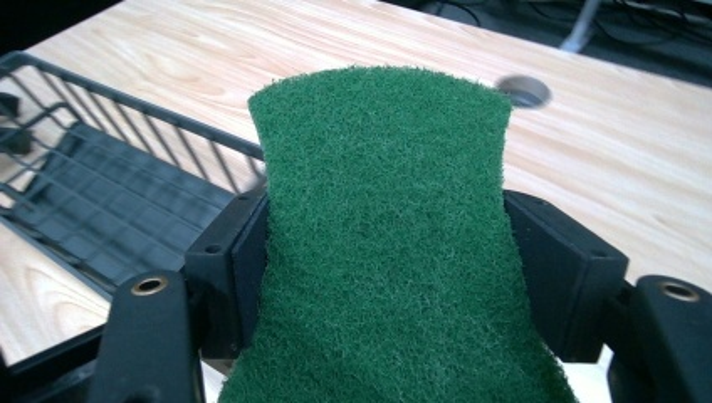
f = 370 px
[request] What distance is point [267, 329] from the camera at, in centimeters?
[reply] About 7.9 centimeters from the camera.
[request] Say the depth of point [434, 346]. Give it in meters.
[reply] Roughly 0.076 meters.
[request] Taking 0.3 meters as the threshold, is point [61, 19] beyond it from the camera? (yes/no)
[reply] yes
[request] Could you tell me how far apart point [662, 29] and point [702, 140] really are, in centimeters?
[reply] Estimated: 172.0 centimeters.
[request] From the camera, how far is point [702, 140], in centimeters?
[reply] Roughly 30.2 centimeters.
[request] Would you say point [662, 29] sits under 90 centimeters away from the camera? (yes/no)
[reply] no
